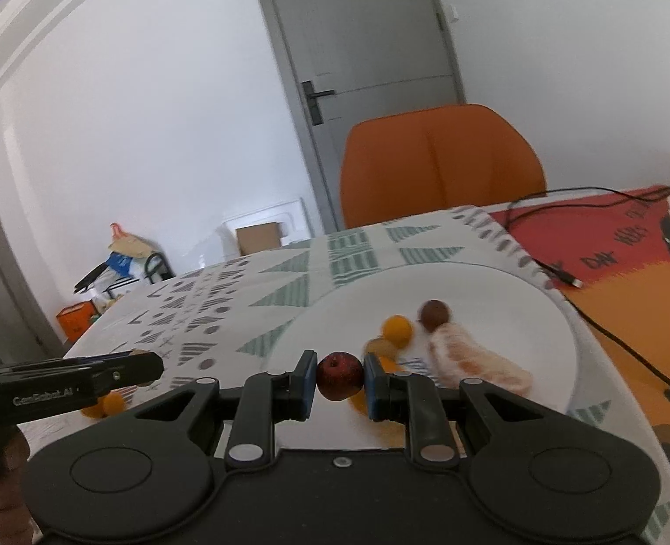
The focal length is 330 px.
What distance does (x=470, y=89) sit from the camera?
1329mm

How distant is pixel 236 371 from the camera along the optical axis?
27.5cm

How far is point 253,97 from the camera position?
1.46 meters

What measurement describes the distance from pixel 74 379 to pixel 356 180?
0.64 meters

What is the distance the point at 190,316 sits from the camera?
392mm

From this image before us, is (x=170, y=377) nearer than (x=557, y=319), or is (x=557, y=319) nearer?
(x=557, y=319)

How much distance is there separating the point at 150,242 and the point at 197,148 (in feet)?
2.20

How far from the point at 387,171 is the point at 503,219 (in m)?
0.33

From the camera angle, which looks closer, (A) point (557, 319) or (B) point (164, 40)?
(A) point (557, 319)

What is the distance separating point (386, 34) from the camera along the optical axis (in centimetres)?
130.1

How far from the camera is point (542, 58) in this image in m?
0.70

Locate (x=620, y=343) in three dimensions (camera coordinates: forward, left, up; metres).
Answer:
(0.171, -0.214, -0.052)

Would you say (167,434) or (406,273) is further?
(406,273)

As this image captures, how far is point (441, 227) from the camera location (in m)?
0.43

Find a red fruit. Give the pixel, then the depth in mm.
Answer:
(340, 376), 115 mm

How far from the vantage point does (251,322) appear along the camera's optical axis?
33.9 cm

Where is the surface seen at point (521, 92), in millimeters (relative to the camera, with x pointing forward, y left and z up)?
(910, -670, 658)

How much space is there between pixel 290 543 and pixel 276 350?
20.0 cm
